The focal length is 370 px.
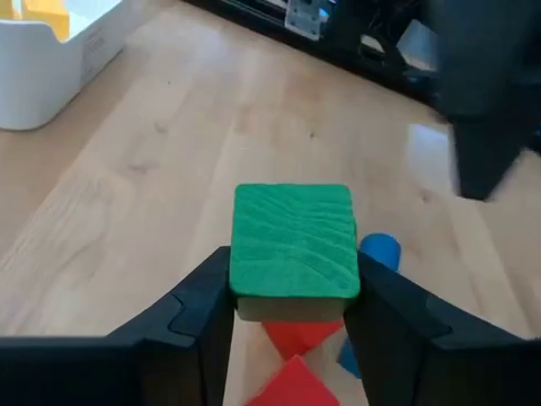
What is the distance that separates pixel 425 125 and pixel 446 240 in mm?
211

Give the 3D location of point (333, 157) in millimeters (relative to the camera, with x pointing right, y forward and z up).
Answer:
(61, 364, 45)

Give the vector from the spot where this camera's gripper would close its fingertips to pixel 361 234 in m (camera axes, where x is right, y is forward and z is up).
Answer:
(0.070, 0.196, -0.006)

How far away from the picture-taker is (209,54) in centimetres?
40.7

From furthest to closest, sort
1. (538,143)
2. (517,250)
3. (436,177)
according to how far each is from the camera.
(538,143), (436,177), (517,250)

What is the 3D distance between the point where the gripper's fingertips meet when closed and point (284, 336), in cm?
10.7

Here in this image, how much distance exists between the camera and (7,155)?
22.4cm

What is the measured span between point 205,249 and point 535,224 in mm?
397

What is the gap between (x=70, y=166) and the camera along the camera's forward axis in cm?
23.7

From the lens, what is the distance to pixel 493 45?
9.8cm

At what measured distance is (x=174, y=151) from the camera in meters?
0.284

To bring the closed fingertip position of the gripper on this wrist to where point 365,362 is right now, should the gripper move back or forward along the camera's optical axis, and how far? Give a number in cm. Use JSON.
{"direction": "back", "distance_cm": 2.5}

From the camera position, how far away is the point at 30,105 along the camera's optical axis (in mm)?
227

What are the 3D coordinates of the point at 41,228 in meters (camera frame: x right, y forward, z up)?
(-0.132, 0.202, -0.015)

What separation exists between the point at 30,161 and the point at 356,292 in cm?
23.2

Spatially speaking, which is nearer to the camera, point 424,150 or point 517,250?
point 517,250

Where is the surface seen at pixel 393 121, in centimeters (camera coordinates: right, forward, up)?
(15.5, 47.1, 10.3)

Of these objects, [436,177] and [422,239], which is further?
[436,177]

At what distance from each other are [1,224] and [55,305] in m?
0.059

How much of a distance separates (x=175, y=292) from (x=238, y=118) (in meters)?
0.288

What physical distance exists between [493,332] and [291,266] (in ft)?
0.132

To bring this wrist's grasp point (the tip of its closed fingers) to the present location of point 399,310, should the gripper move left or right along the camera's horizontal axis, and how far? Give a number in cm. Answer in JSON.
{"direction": "right", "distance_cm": 2.0}

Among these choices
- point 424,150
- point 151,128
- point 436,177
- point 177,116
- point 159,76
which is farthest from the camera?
point 424,150

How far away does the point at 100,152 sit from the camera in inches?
10.07

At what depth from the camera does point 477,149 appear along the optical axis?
0.136 metres

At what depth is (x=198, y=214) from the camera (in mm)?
253

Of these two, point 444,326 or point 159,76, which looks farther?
point 159,76
